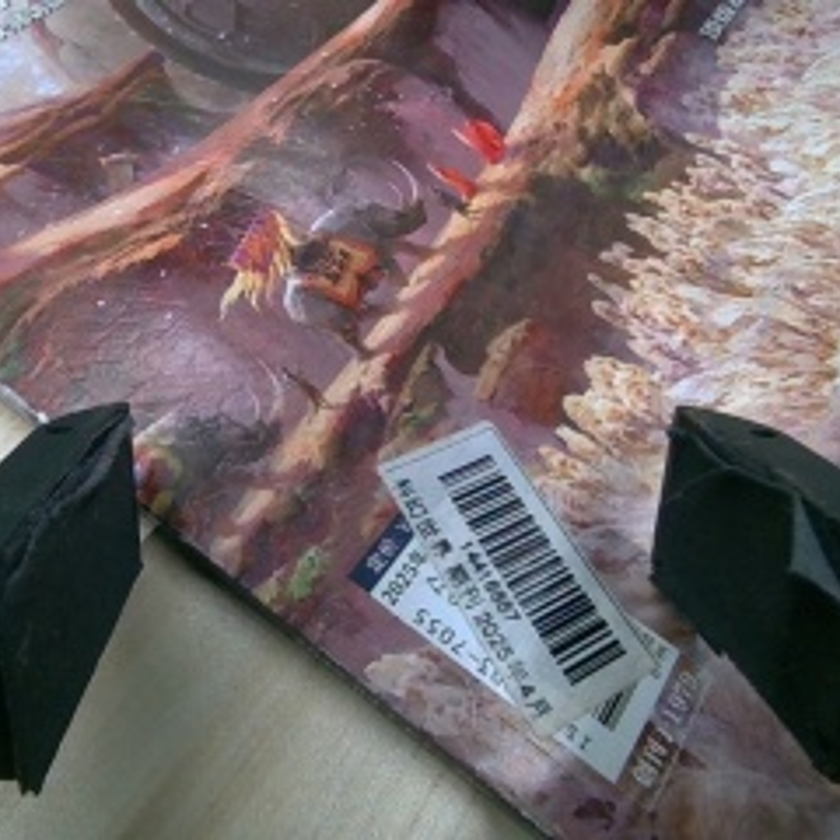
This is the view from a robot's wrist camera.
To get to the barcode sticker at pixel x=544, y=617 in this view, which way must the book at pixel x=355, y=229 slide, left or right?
right
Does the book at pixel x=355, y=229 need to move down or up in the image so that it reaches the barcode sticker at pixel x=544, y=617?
down
